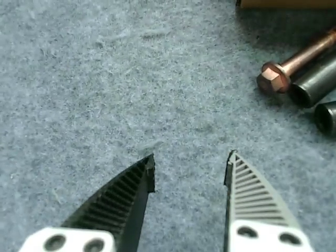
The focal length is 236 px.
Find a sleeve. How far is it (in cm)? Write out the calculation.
Position in the image: (318, 83)
Edges: (309, 69), (328, 93)
Size in pixels = sqrt((328 - 309)^2 + (93 - 69)^2) = 31 px
Physical size: about 1.6 cm
Distance = focal length * physical size / size in pixels = 236 * 1.6 / 31 = 12.2 cm
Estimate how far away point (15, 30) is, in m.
0.18
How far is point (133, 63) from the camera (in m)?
0.16
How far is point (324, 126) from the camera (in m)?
0.14
